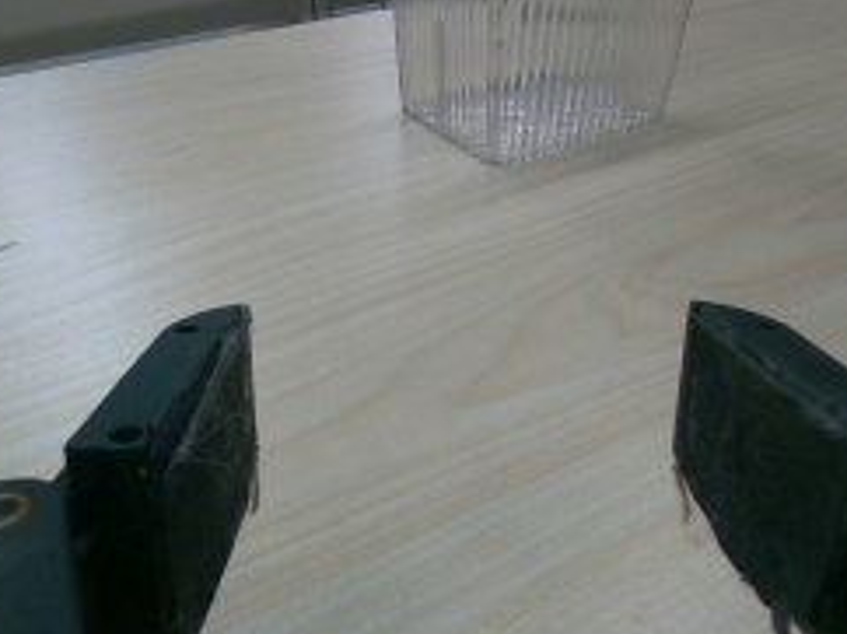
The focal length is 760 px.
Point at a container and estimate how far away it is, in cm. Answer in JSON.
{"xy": [554, 15], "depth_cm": 28.0}
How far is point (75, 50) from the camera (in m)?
1.38
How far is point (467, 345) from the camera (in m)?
0.22
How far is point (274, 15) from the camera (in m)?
1.53
